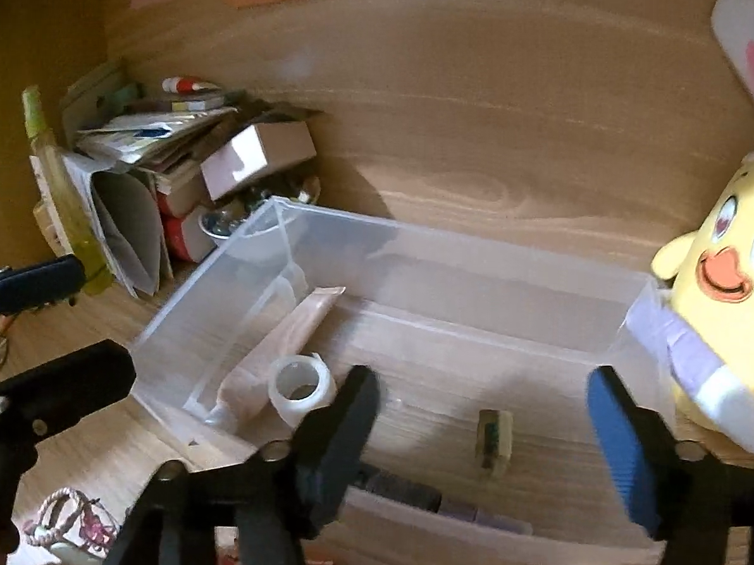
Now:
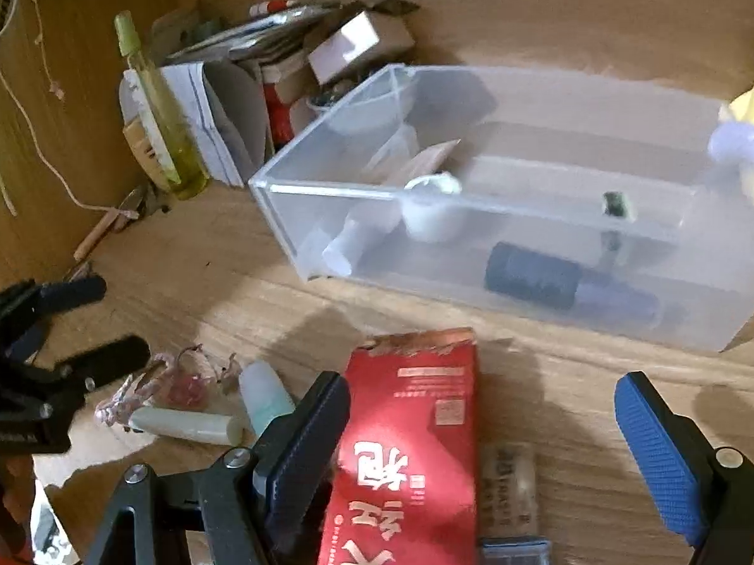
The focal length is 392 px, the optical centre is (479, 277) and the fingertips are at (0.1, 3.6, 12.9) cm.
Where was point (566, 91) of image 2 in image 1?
[463, 254]
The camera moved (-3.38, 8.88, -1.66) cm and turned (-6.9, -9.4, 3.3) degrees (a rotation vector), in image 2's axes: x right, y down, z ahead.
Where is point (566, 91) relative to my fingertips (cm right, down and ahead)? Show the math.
Same point in image 1: (463, 254)
Lens distortion: too large to triangulate
Depth: about 24.8 cm
Right of the camera: about 6.1 cm
Down from the camera: about -13.1 cm
From the fingertips = (right, down, depth) - fingertips = (6.1, -13.1, 24.8) - (0.1, 3.6, 12.9) = (6.0, -16.7, 11.9) cm
Between the fingers? no
